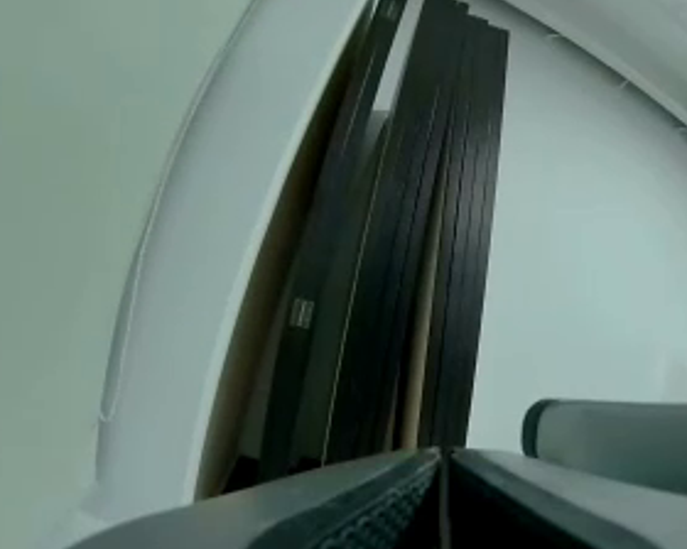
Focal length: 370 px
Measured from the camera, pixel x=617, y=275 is five feet away.
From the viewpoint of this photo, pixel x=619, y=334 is five feet away.
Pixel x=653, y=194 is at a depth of five feet.
